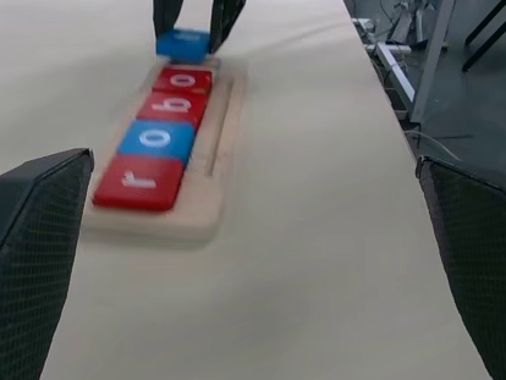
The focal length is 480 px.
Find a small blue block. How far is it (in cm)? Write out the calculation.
Position in the image: (179, 44)
Opposite edges: (156, 41), (206, 47)
Size in the image = sqrt((206 - 156)^2 + (47 - 41)^2) = 50 px
True size ≈ 3.3 cm
Distance from the camera = focal length * true size / size in the image = 480 * 3.3 / 50 = 31.7 cm
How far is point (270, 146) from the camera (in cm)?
24.1
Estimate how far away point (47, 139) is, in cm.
24.0
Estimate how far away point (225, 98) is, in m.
0.261
